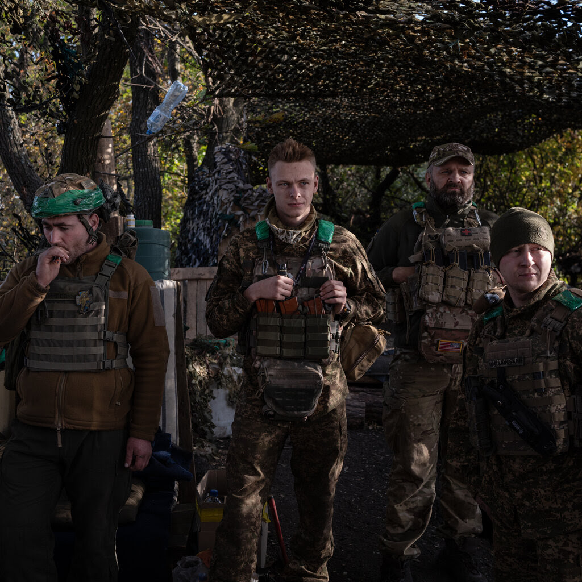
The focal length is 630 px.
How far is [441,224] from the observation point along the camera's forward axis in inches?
166

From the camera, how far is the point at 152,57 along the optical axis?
33.4 feet

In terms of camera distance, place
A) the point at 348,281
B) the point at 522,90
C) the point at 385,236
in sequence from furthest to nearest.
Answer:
1. the point at 522,90
2. the point at 385,236
3. the point at 348,281

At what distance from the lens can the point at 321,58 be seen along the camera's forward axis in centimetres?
611

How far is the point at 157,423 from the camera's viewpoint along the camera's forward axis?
3.25 m

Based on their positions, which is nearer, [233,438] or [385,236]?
[233,438]

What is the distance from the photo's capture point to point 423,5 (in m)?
4.41

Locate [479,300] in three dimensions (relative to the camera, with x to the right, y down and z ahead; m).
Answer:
(0.93, 0.05, 3.09)

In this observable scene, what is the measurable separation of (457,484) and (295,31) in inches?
144

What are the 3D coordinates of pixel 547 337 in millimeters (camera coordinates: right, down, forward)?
(1100, 201, 2695)

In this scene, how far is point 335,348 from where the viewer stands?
3.39m

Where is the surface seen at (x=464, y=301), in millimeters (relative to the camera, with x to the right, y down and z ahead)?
(1112, 67, 4020)

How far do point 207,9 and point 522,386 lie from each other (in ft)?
10.7

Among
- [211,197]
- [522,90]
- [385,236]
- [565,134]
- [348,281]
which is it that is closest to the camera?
[348,281]

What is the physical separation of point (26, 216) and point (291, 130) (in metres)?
7.24

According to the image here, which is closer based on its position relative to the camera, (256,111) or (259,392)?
(259,392)

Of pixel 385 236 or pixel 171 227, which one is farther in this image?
pixel 171 227

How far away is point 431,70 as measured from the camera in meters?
6.16

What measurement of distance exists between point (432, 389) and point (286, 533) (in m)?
1.67

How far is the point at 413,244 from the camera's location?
4270mm

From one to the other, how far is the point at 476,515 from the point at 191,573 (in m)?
1.87

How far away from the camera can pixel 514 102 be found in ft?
24.8

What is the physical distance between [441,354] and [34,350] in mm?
2392
